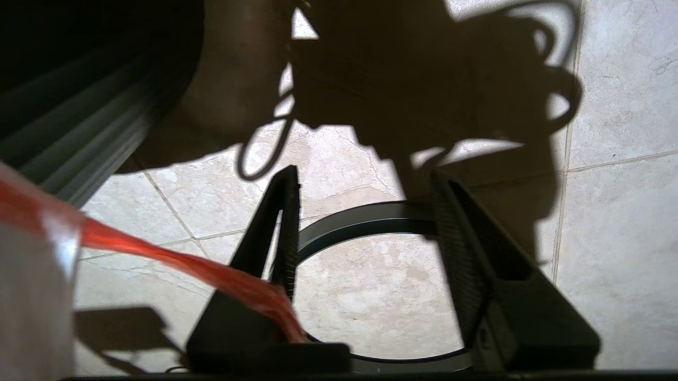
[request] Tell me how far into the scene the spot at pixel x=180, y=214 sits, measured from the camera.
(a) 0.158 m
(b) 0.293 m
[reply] b
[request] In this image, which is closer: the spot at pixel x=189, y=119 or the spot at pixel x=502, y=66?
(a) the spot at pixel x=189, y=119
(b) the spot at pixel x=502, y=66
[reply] b
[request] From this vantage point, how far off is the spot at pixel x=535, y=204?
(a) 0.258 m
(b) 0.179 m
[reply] a
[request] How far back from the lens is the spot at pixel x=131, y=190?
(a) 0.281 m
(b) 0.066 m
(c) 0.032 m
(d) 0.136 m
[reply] a
